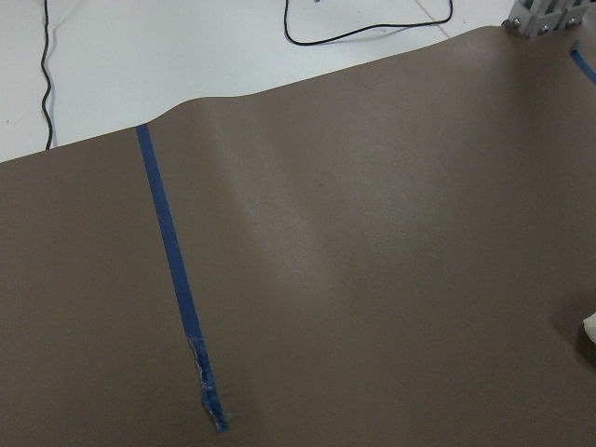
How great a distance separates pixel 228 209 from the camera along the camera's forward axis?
32.6 cm

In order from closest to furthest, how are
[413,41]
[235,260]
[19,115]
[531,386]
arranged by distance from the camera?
[531,386]
[235,260]
[19,115]
[413,41]

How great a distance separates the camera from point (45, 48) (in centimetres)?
59.6

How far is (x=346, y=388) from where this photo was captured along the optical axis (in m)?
0.26

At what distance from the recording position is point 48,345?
27.6 cm

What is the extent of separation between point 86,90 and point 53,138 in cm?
8.2

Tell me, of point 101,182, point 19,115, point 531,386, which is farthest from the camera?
point 19,115

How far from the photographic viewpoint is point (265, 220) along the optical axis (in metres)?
0.32

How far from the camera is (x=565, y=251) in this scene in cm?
30.2

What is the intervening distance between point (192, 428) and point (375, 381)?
0.11m

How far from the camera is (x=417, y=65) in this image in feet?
1.33

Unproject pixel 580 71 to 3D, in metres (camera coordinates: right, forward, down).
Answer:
(0.261, 0.398, -0.143)

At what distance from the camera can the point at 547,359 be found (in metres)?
0.26

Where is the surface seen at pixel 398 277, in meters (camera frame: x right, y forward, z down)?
(0.068, 0.296, 0.035)

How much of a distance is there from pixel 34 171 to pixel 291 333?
9.75 inches

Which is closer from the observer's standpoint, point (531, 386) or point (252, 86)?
point (531, 386)

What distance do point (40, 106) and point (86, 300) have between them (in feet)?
1.20

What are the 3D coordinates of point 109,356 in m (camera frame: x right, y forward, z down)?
(-0.119, 0.271, 0.082)

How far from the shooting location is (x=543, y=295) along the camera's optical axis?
28.6 centimetres

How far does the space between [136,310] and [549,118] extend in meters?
0.36

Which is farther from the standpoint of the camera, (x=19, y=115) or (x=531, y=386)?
(x=19, y=115)

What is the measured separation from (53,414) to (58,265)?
10.1 centimetres

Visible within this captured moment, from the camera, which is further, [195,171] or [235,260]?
[195,171]
